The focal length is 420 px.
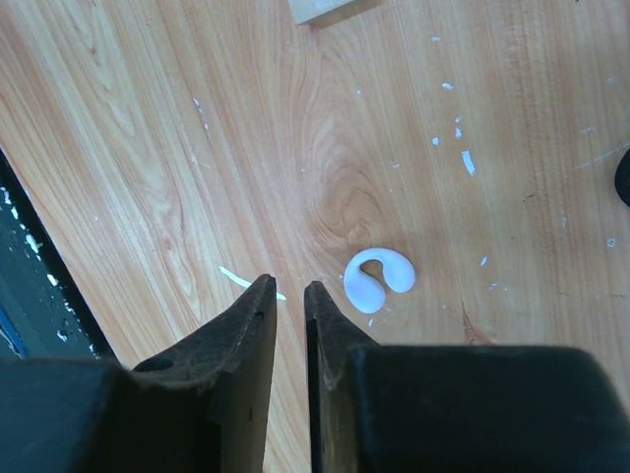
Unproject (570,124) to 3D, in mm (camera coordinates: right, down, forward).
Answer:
(79, -34, 131)

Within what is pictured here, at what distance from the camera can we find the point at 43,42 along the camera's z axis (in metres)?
0.172

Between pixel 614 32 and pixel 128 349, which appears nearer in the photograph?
pixel 614 32

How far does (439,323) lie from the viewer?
6.86 inches

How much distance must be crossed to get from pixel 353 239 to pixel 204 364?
10.4 centimetres

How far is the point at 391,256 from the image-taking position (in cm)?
16.2

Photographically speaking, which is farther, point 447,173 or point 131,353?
point 131,353

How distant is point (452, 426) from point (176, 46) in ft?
0.539

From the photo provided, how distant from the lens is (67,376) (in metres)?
0.033

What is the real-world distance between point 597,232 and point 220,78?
14.3 cm

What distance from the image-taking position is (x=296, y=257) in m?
0.181

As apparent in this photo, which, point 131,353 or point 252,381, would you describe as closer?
point 252,381

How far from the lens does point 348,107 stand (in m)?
0.148

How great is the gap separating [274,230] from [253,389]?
9.1 centimetres

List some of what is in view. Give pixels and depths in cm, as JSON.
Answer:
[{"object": "white earbud", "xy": [363, 287], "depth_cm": 16.7}]

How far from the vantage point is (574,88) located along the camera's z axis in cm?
12.6

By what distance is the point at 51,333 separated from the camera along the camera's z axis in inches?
10.19

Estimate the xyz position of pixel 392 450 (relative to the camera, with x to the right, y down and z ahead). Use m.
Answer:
(0.005, 0.015, 0.029)
